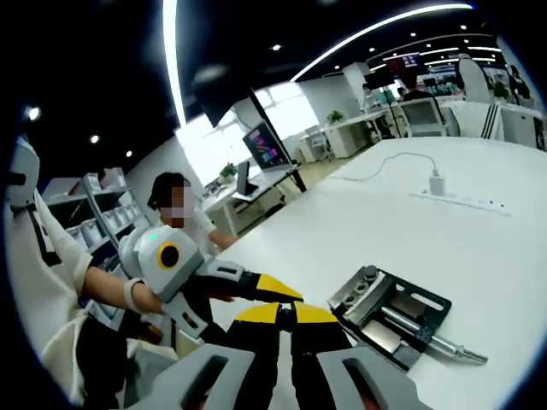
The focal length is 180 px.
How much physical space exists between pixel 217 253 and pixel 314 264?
0.778 meters

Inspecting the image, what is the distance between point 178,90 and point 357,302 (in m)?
2.922

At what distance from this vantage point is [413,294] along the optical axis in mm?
197

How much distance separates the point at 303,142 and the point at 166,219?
13.271 feet

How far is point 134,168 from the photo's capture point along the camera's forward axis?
3276mm

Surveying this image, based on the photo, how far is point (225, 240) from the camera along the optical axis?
98.5 cm

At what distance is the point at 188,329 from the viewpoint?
13.5 centimetres

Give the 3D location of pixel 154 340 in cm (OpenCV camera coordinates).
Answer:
(-119.1, 114.2, 106.4)

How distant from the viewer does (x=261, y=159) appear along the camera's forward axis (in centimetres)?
96.3

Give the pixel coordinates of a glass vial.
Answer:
(367, 277)

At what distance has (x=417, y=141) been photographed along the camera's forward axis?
0.671 metres

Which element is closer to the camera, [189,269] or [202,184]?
[189,269]

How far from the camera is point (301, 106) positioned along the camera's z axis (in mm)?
4347

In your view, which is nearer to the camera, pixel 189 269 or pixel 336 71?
pixel 189 269

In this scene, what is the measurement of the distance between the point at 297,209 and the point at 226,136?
4115mm

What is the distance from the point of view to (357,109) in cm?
483.9

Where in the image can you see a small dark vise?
[427, 302]

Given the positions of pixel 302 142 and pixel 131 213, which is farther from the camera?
pixel 302 142

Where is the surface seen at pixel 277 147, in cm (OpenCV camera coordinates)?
(-2.4, -31.0, 76.2)
